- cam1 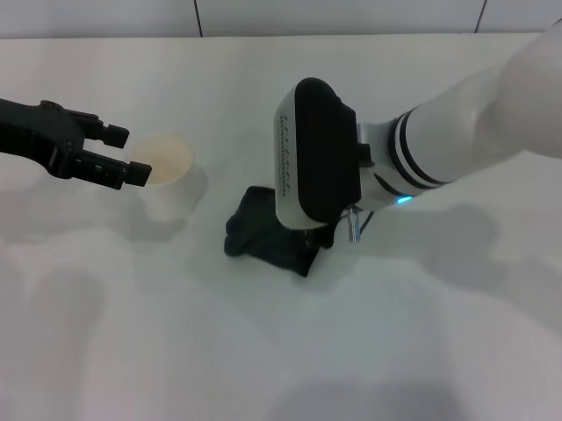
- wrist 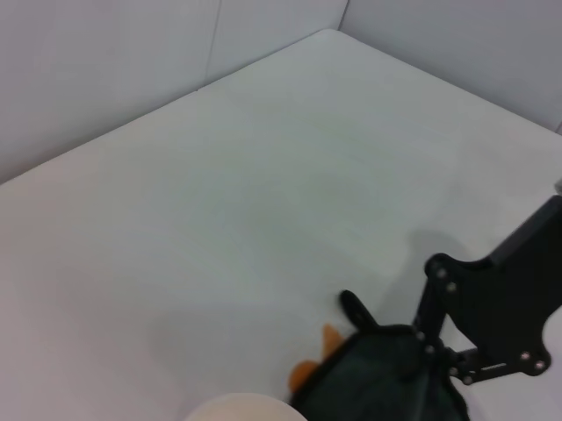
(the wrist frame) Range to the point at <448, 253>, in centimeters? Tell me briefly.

Roughly 52.6cm.

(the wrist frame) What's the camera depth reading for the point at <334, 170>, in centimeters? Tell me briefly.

Estimated at 58.3cm.

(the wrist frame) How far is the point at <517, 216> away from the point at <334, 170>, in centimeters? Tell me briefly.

About 21.8cm apart.

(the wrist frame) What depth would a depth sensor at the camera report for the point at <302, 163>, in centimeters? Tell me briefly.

It's 57.6cm away.

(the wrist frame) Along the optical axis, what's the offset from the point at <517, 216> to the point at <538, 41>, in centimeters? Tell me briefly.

Around 17.3cm deeper.

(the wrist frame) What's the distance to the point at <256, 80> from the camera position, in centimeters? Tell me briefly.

The camera is 69.5cm from the point at <256, 80>.

